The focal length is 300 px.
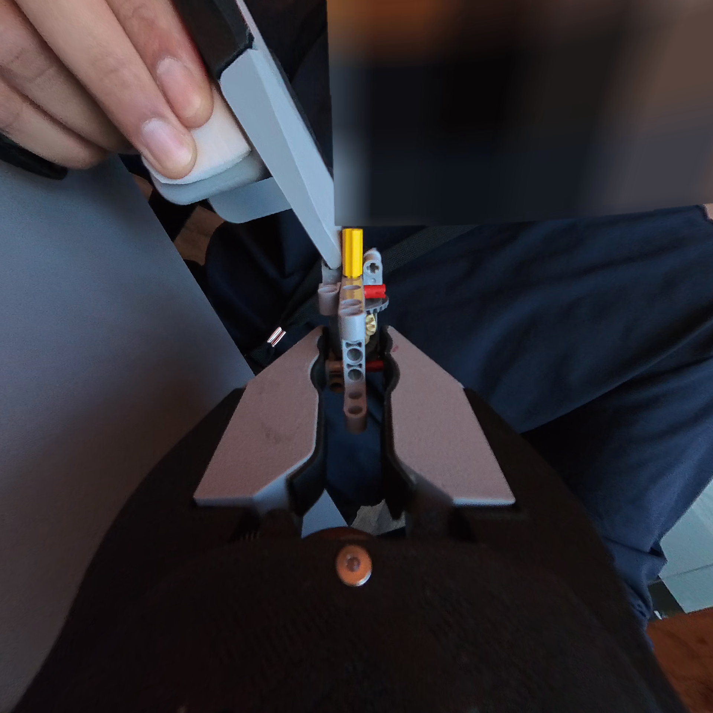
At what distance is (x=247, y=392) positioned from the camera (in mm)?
92

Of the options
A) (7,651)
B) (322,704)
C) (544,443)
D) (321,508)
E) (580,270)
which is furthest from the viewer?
(544,443)

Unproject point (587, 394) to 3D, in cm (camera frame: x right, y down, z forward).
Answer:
(16.2, 2.7, 21.1)

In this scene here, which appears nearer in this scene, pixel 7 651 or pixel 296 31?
pixel 7 651

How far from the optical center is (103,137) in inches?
4.79

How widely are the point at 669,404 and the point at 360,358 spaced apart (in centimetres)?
22.3

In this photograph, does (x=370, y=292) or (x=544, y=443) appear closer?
(x=370, y=292)

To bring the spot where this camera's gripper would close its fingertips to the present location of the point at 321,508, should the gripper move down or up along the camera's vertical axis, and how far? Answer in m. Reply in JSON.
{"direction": "down", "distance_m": 0.107}

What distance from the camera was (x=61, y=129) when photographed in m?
0.119

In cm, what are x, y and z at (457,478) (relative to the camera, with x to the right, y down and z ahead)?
(2.3, 2.8, 6.8)

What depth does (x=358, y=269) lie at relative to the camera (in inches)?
4.45

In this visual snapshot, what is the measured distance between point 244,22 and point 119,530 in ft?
0.420

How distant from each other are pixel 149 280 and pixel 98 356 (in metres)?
0.067

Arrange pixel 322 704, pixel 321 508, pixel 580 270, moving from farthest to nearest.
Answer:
pixel 580 270
pixel 321 508
pixel 322 704

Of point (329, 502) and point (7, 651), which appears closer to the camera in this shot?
point (7, 651)

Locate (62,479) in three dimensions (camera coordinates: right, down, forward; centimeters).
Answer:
(-9.4, 3.9, 9.5)

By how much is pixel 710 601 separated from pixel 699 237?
3084 mm

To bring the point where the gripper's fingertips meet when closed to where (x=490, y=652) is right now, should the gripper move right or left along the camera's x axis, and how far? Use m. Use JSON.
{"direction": "right", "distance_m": 0.019}

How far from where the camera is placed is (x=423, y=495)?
2.63 inches

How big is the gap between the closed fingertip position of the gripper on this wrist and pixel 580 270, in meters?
0.174

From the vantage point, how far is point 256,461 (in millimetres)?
71

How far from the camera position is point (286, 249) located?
0.796 feet

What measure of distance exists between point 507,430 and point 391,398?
0.106 feet

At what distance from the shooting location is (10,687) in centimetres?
6.8

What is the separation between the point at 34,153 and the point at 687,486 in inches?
16.38

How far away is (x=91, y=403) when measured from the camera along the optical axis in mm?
115

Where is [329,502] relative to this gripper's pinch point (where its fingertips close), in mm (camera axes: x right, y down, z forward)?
(-17, 107, 37)
